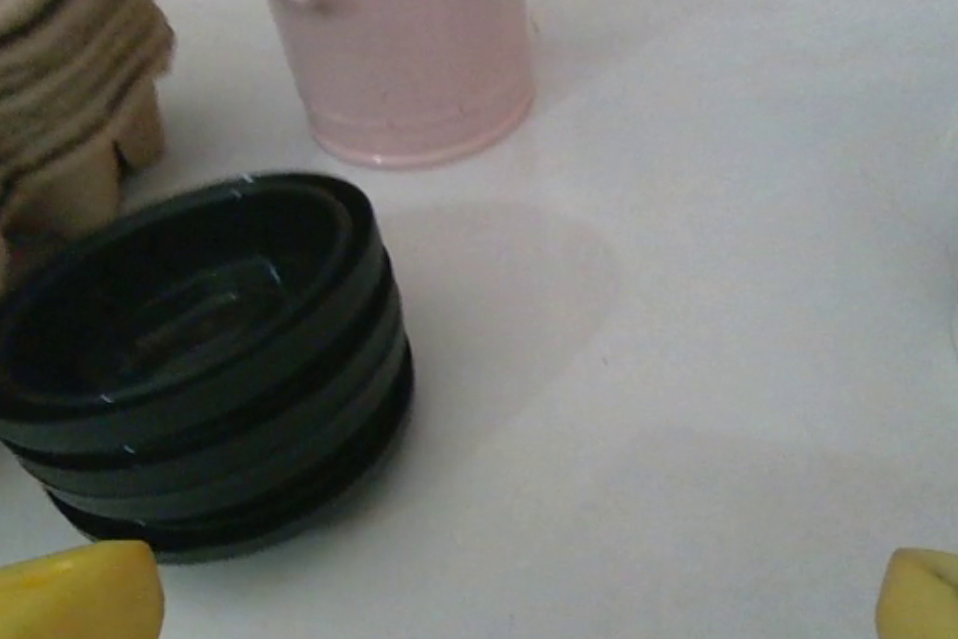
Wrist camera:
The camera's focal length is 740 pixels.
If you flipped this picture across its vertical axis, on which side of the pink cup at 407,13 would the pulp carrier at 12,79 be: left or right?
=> right
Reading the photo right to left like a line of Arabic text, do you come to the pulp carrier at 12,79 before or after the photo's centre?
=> after
